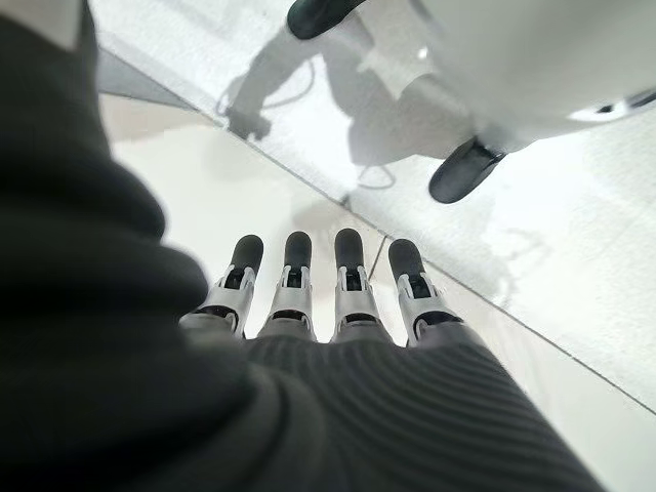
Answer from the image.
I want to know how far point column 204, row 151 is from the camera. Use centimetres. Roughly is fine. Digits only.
43
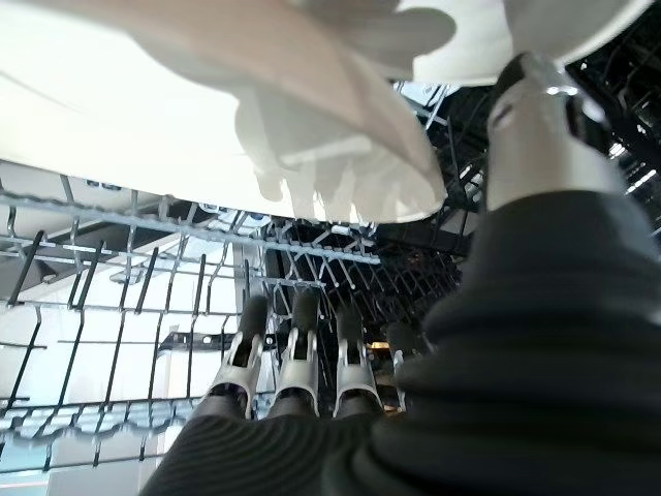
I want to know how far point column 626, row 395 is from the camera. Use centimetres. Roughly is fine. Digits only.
4
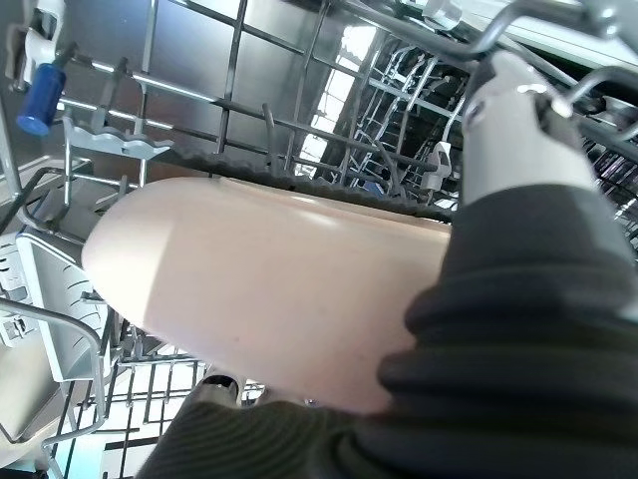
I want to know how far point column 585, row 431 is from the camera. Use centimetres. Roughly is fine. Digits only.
4
